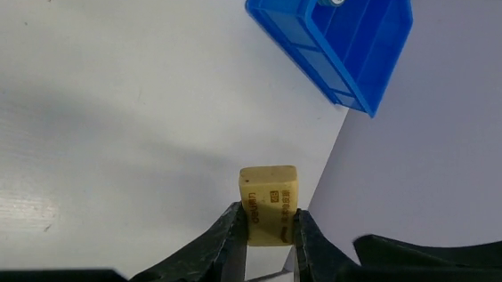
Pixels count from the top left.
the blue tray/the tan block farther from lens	The blue tray
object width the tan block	0.8 in
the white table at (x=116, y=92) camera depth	11.7 in
